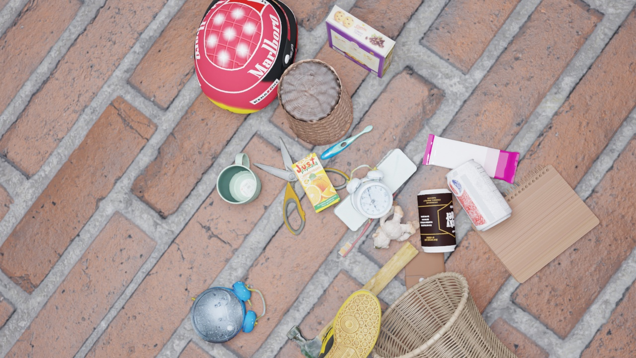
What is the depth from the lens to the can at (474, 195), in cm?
93.5
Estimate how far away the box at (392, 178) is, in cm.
98.7
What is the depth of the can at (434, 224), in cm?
96.0
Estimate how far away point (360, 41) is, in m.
0.945
